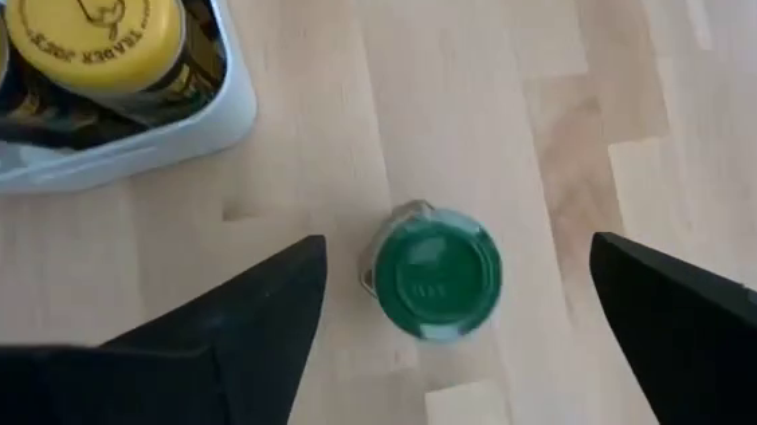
If a scanner read the photo column by column starting from the left, which would it reach first: the small green-capped spice jar at (431, 259) or the yellow cap at (94, 7)?

the yellow cap

To decrease the gap between the small green-capped spice jar at (431, 259) and the yellow-capped spice jar at (36, 115) by moving only the small green-capped spice jar at (431, 259), do I sweep it left or right in the image?

left

Is a right pan the correct fix for the yellow cap at (94, 7) being off-centre?

no

To remove the yellow-capped spice jar at (36, 115) from the shot by discarding one half, right or left, which half goes?

left

